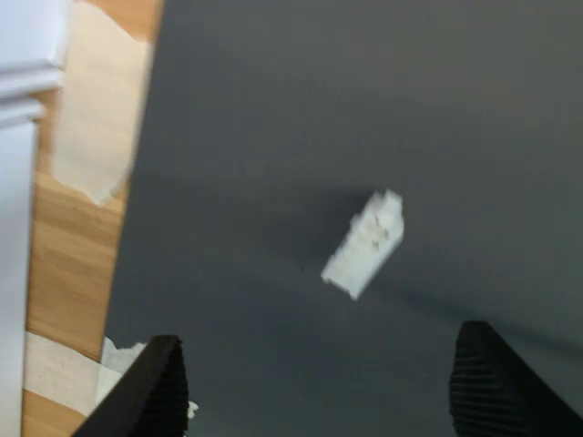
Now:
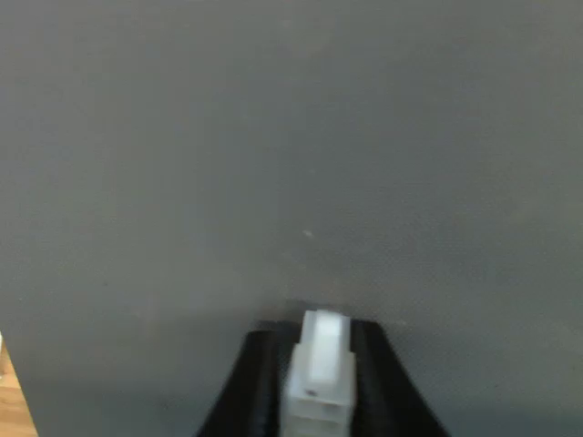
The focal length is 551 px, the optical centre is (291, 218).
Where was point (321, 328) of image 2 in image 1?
[393, 229]
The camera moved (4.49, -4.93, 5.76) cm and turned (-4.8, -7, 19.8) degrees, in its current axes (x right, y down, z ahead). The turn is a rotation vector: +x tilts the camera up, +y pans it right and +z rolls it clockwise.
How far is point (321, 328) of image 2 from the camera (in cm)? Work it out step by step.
Match in image 1: (393, 229)
Lens distortion: small
Corrected for the turn = (393, 229) rotated by (4.8, 7, -19.8) degrees = (453, 135)
Parallax in y = 135 − 328 = -193 px
Pixels from centre = 135 − 218 = -83 px
Depth = (focal length × move down − pixels from centre × move ahead) / parallax = (551 × (-4.93) − (-83) × 5.76) / (-193) = (-2716.43 − (-478.08)) / (-193) = -2238.35 / (-193) = 11.6 cm
